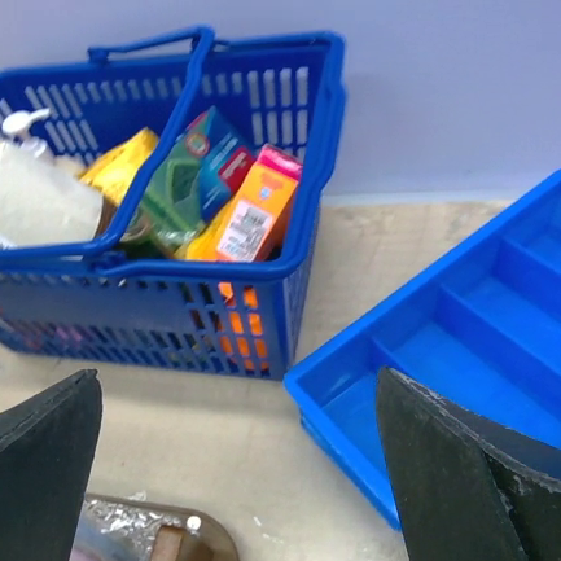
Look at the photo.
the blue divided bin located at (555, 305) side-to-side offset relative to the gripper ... Right by 28.7cm
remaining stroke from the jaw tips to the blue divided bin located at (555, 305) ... 22.2cm
